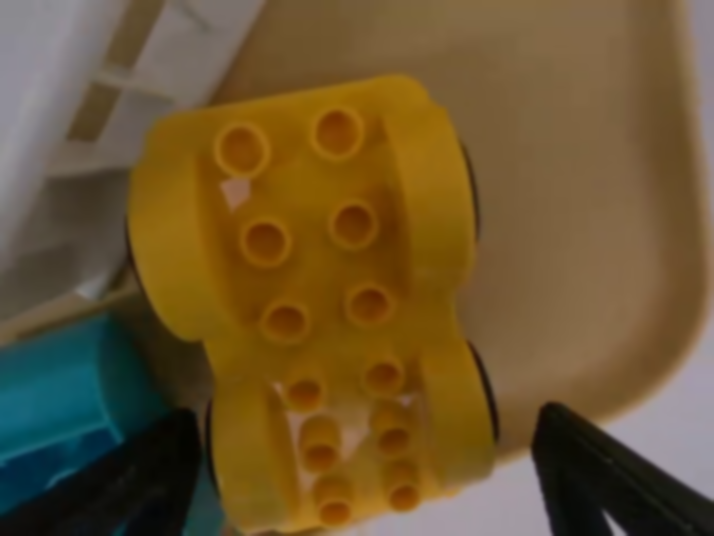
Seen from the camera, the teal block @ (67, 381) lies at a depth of 3 inches.
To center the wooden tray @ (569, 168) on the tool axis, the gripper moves 2 inches right and 2 inches up.
